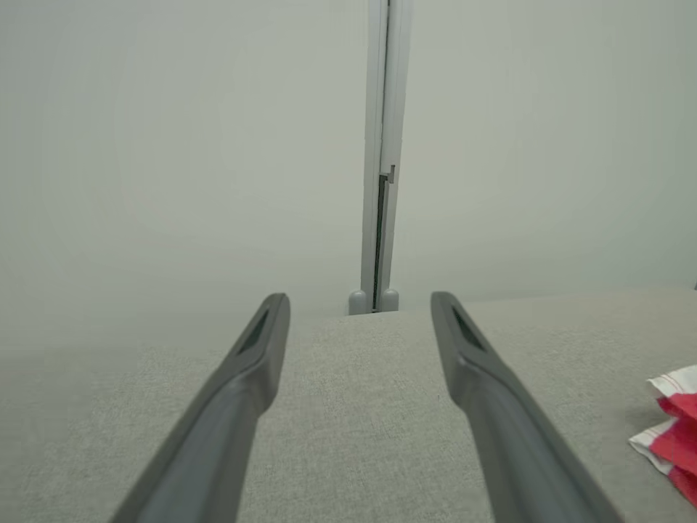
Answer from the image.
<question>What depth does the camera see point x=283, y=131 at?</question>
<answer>Around 0.638 m</answer>
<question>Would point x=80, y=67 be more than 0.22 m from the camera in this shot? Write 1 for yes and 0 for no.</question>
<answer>1</answer>
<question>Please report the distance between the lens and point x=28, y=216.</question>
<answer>Around 0.611 m</answer>
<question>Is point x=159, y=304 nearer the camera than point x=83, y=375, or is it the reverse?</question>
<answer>Point x=83, y=375</answer>
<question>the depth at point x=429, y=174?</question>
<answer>Around 0.713 m</answer>
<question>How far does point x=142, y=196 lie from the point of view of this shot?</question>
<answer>Around 0.635 m</answer>
